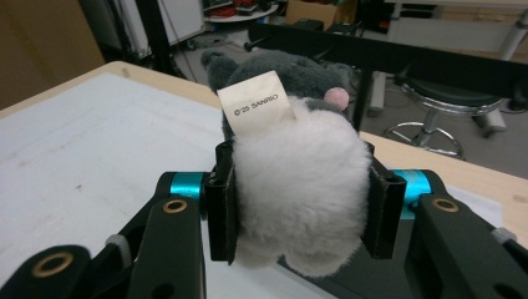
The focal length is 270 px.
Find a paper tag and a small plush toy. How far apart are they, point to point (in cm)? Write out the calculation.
Paper tag: pixel (255, 102), depth ~ 8.9 cm
Small plush toy: pixel (301, 158), depth ~ 8.2 cm
Gap in the image plane ~ 2.3 cm
Depth gap = 8.9 - 8.2 = 0.7 cm
Straight-line distance = sqrt(gap in the image plane**2 + depth gap**2) = sqrt(2.3**2 + 0.7**2) = 2.4 cm
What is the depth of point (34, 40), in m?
1.57
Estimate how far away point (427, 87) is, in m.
0.93
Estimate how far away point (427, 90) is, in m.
0.92
